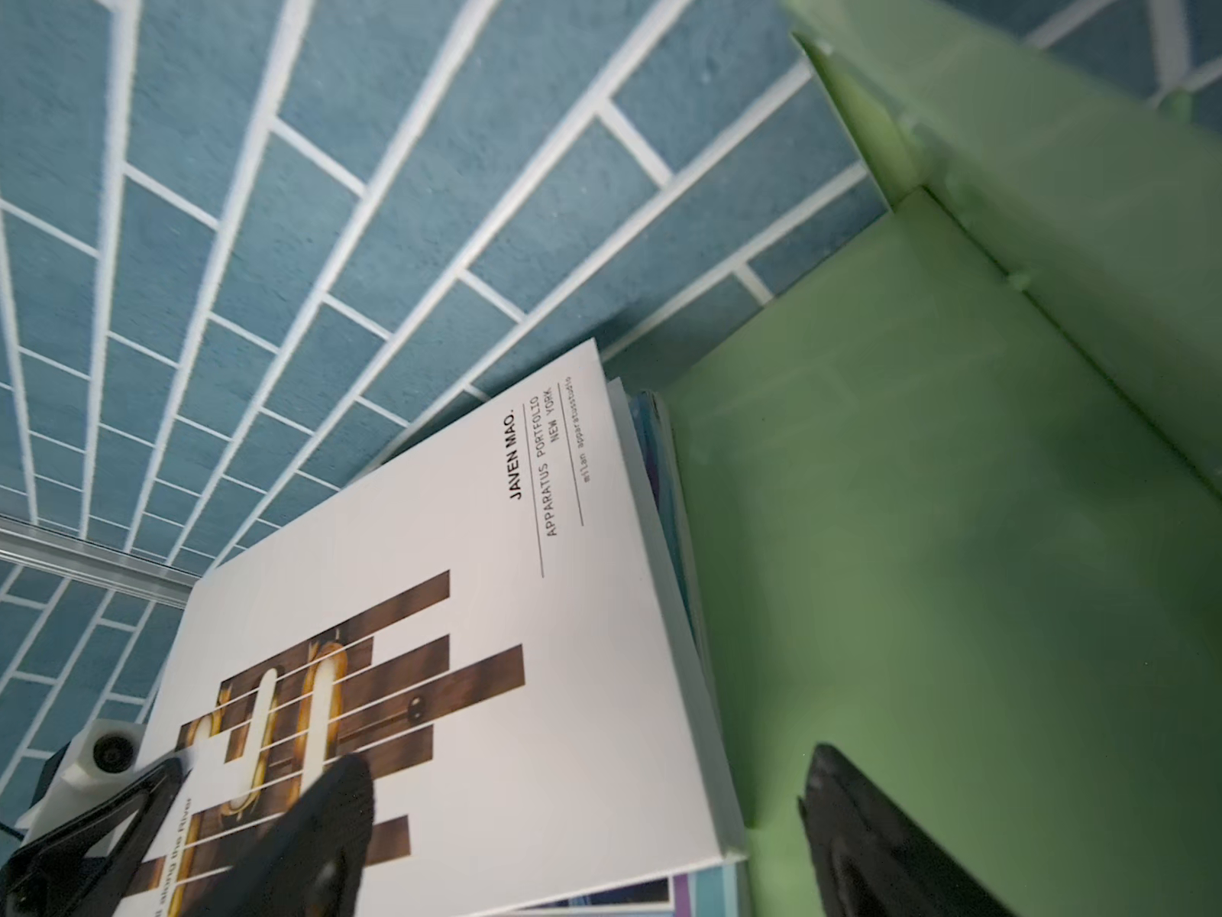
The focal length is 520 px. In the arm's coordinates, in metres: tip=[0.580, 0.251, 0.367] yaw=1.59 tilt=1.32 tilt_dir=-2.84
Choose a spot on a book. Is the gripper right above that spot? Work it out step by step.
Book: at (452, 628)
Going straight down, the gripper lands at: (787, 829)
Offset right in the image ≈ -0.091 m
Offset up in the image ≈ 0.065 m
Image right, in the arm's axes = (cos(yaw), sin(yaw)) = (cos(1.59), sin(1.59)) = (-0.019, 1.000)
Image up, in the arm's axes = (-sin(yaw), cos(yaw)) = (-1.000, -0.019)
Move = offset right × image right + offset up × image up = -0.091 × (-0.019, 1.000) + 0.065 × (-1.000, -0.019) = (-0.063, -0.092) m
New position = tip + move = (0.580, 0.251) + (-0.063, -0.092) = (0.517, 0.159) m
Length of the move = √((-0.063)² + (-0.092)²) = 0.112 m
Lined up (within 0.02 m)? 0.112 ≥ 0.02, so no
